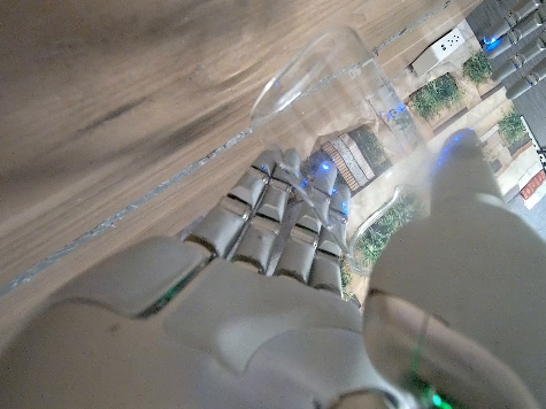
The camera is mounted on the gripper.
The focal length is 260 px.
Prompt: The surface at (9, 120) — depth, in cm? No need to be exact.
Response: 10

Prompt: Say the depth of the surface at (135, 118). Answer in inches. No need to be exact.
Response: 5

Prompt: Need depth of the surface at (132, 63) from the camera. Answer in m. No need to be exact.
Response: 0.11

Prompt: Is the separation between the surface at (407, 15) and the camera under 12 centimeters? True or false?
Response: false

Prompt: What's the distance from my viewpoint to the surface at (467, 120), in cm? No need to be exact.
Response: 71

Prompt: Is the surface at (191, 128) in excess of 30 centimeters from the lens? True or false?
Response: false

